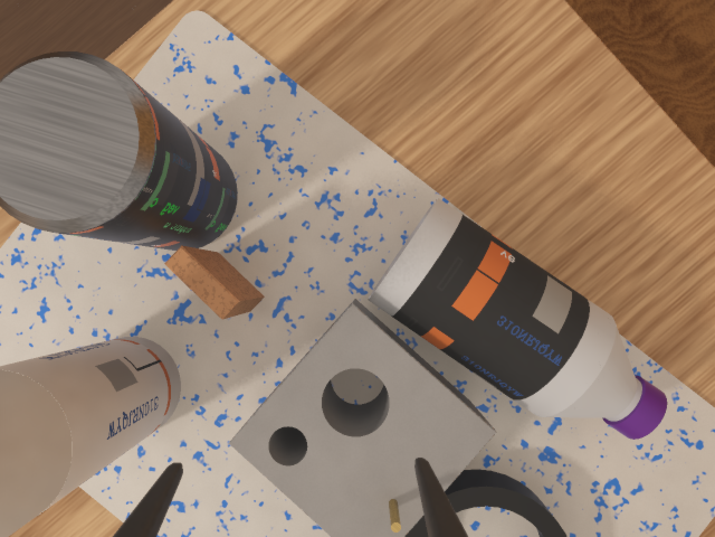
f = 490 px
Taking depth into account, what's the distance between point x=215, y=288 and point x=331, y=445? roughly 9.2cm
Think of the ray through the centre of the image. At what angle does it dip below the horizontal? roughly 88°
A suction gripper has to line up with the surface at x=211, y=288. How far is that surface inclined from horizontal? roughly 1°
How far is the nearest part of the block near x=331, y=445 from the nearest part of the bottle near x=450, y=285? roughly 0.5cm
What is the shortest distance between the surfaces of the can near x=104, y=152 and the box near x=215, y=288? roughly 0.6cm
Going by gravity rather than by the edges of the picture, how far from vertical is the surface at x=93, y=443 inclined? roughly 0°
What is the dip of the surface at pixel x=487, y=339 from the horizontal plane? roughly 28°
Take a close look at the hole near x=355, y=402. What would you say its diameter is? roughly 3.2cm
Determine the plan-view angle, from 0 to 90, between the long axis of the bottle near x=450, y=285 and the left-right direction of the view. roughly 34°
